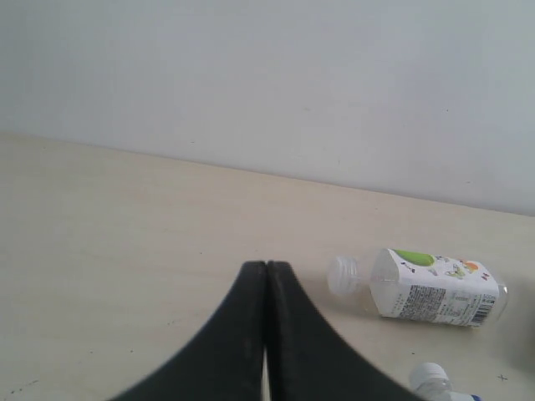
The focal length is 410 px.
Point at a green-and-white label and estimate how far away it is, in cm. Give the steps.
Location: (435, 288)
Endpoints: (436, 321), (446, 257)
Apparent span = √((446 - 436)² + (321 - 257)²) = 65 px
Physical span ≈ 6.9 cm
Distance = focal length · physical span / apparent span = 410 · 6.9 / 65 = 43.5 cm
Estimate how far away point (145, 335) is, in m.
0.36
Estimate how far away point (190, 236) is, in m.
0.50
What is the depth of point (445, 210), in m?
0.73
